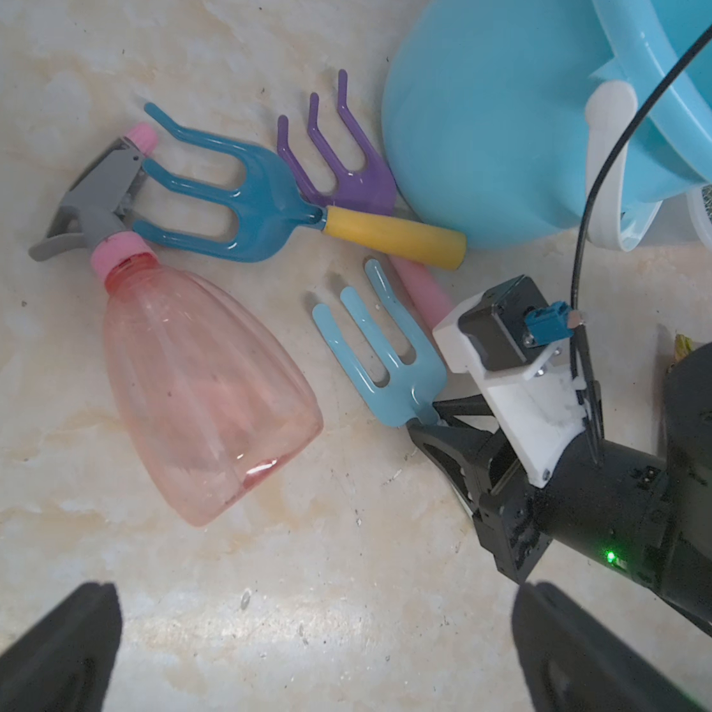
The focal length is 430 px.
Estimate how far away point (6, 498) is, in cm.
21.2
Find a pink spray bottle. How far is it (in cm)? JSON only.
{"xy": [214, 397], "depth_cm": 18.3}
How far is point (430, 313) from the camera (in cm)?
31.2
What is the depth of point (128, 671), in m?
0.227
